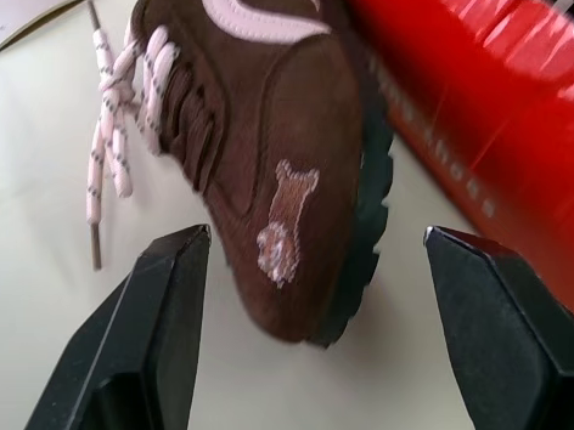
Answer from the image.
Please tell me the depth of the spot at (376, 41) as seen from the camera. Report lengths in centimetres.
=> Around 17.0 cm
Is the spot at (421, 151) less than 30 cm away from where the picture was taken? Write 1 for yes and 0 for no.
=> 1
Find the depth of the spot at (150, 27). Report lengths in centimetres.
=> Around 15.8 cm
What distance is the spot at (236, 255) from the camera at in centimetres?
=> Around 12.5 cm
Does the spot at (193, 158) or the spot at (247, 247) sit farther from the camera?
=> The spot at (193, 158)
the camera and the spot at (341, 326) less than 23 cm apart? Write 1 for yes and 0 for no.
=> 1
